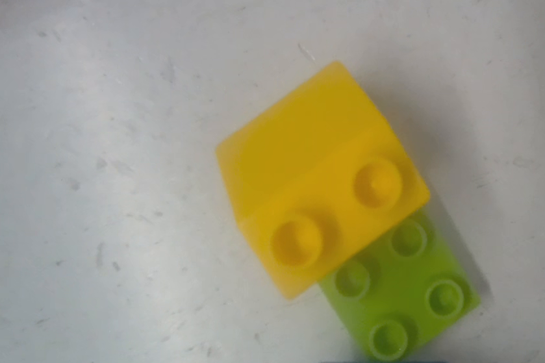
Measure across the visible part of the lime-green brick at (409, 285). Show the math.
Physical span ≈ 2.9 cm
Edge pixels: (347, 330), (454, 254)
Span in pixels = √((454 - 347)² + (330 - 254)²) = 131 px
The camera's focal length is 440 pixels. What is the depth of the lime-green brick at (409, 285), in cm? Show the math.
Distance from the camera = focal length · physical span / span in pixels = 440 · 2.9 / 131 = 9.7 cm
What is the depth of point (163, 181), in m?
0.107
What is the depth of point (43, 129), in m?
0.105
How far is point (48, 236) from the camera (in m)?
0.107
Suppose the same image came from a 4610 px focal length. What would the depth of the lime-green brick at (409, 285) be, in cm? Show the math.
Distance from the camera = focal length · physical span / span in pixels = 4610 · 2.9 / 131 = 102.1 cm
